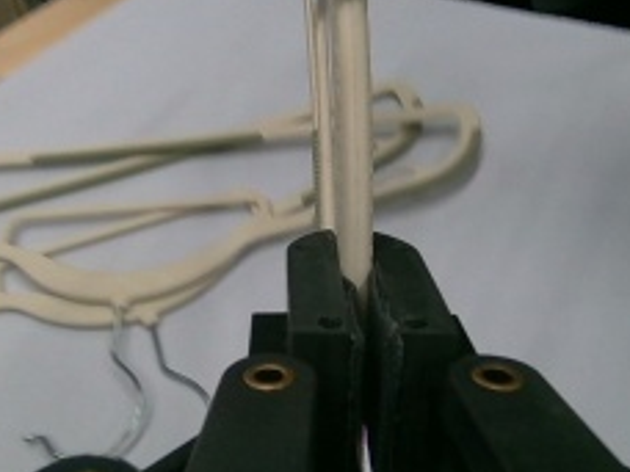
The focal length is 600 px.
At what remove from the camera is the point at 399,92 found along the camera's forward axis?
41.6 cm

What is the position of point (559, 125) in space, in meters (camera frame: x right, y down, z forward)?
(0.155, -0.070, 0.391)

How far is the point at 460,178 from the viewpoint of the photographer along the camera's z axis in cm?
36.1

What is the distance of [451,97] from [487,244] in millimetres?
131

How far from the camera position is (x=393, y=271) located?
9.4 centimetres

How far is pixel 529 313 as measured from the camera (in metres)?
0.297

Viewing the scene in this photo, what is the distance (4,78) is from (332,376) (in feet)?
1.511

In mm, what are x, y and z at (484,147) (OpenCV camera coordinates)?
(105, -55, 379)

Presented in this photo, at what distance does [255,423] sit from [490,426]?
0.083 feet

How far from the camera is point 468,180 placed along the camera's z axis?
360 mm

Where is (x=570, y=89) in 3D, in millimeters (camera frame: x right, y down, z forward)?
(173, -99, 417)

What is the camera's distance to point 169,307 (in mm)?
301

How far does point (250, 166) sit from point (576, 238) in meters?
0.191

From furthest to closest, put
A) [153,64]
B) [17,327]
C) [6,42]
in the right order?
1. [6,42]
2. [153,64]
3. [17,327]

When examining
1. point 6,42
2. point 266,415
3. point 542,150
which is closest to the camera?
point 266,415

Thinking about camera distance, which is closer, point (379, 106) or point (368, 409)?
point (368, 409)

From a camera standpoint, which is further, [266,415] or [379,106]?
[379,106]

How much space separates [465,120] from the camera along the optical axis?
15.33 inches

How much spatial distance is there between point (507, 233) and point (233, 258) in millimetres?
149

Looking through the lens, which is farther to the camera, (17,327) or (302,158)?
(302,158)

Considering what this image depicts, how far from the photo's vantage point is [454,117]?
40.0cm

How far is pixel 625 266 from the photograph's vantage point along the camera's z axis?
314 mm

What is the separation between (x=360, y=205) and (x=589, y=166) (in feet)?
1.037
